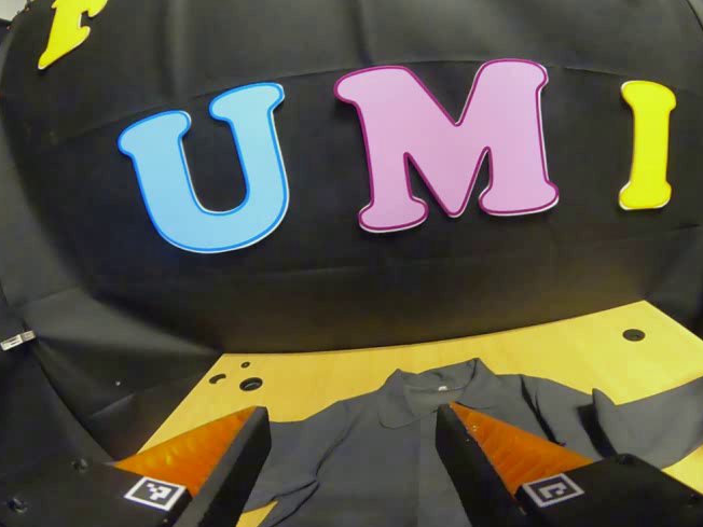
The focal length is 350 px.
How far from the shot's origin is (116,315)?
2.322ft

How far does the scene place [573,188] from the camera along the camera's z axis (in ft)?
1.726

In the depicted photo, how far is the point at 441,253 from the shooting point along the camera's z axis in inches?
24.31

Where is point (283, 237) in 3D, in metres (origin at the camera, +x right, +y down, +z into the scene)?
(-0.123, -0.053, 0.611)

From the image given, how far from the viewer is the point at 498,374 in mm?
580

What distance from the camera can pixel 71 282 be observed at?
0.658 meters

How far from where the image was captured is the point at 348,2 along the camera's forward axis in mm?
416

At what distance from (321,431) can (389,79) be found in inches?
25.36

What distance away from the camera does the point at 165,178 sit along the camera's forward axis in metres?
0.558

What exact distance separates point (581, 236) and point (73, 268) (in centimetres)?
114.9

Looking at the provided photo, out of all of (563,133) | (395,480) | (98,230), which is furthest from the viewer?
(98,230)

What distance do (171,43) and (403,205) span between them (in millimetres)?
561

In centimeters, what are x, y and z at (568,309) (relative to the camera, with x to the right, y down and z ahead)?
(48.1, 11.8, 65.1)

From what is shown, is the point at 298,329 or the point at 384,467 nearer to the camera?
the point at 384,467

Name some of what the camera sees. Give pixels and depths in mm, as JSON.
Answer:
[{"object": "light wooden table", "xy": [555, 358], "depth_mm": 581}, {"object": "dark grey button-up shirt", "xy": [363, 498], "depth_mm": 337}]

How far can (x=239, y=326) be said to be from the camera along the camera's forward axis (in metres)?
0.728

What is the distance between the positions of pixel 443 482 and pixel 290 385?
412mm

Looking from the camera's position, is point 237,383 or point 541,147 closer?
point 541,147
